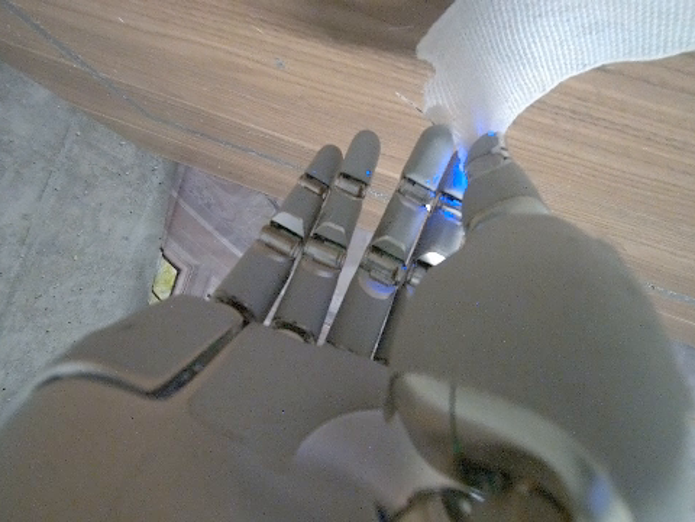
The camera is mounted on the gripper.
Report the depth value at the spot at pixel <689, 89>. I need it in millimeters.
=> around 129 millimetres
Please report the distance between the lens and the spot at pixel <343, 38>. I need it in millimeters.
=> around 179 millimetres
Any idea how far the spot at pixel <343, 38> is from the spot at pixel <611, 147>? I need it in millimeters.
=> around 159 millimetres
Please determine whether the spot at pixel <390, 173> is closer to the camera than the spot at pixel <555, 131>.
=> no
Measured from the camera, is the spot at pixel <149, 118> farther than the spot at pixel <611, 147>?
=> yes
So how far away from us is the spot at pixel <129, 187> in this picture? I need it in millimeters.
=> around 759 millimetres
